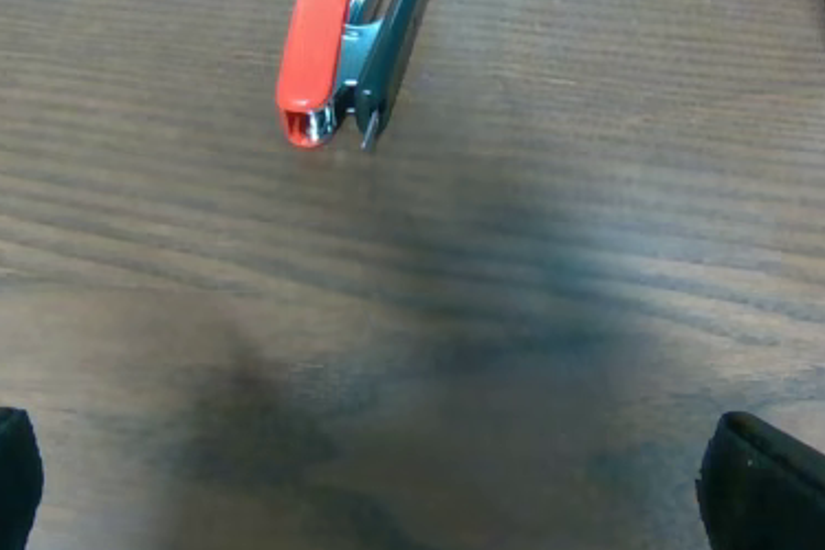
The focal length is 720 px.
<question>Give me the side offset to the stapler at pixel (346, 49), measured from the fingertips.</question>
<answer>Left: 0.2 inches.</answer>
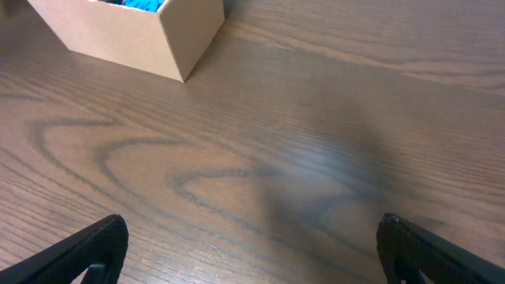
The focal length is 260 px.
<question>Give me the side offset to the small carton at pixel (156, 42), measured from the fingertips.
Options: right: 4.1 inches | left: 4.1 inches</question>
<answer>left: 4.1 inches</answer>
